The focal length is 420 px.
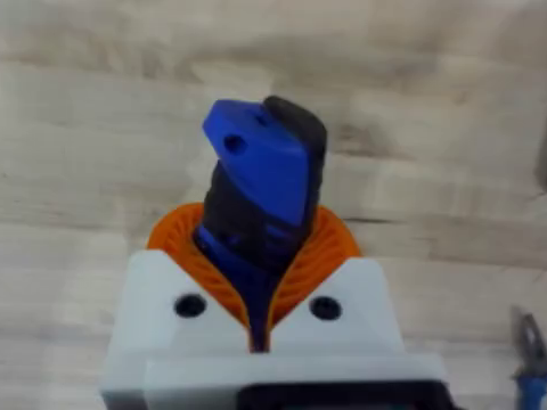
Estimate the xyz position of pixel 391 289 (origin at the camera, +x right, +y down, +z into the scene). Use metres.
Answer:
(0.115, 0.084, 0.421)

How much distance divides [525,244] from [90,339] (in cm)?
43.6

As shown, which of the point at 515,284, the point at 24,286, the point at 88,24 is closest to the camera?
the point at 88,24

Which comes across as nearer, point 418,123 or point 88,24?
point 88,24

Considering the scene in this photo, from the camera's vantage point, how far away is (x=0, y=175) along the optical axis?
0.348m

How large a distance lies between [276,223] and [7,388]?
39.3cm

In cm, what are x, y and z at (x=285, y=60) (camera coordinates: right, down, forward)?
(1.0, -12.3, 35.4)

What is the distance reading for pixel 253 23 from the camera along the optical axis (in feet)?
1.123

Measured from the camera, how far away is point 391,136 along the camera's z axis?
382 millimetres

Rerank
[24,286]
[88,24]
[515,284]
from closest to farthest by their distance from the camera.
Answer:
1. [88,24]
2. [24,286]
3. [515,284]

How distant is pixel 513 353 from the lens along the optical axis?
0.457 meters

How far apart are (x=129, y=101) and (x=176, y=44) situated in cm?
6.2

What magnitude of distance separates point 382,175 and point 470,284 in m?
0.148

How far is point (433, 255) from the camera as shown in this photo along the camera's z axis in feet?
1.372

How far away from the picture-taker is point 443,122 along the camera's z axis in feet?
1.263

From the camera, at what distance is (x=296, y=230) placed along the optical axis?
0.535 ft

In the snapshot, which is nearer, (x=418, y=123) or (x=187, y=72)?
(x=187, y=72)

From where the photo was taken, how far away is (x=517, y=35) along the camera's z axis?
372 mm

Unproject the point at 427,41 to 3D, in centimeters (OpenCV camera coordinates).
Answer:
(13.1, -14.0, 36.4)

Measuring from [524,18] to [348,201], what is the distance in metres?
0.214

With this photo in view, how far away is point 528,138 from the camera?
39.9cm

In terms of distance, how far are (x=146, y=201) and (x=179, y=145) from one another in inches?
2.33
